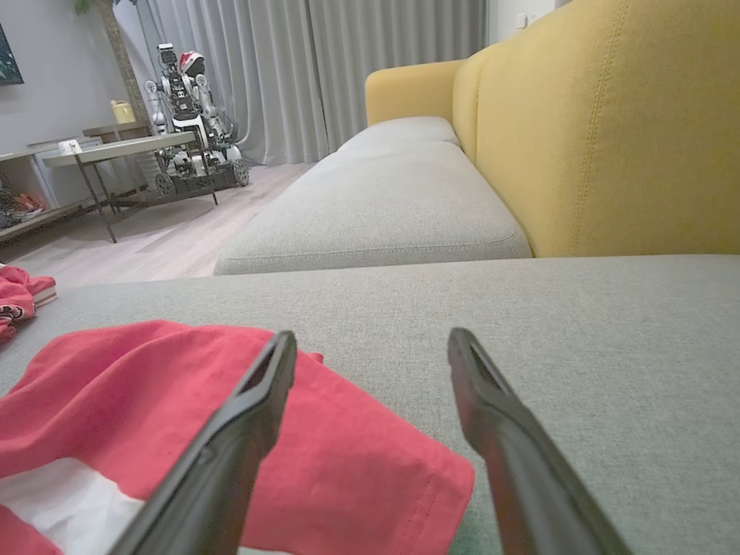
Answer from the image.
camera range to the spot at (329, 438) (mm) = 147
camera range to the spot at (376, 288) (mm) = 389
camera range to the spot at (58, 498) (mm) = 169
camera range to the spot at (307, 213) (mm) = 718
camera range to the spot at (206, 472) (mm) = 65
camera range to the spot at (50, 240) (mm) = 2223
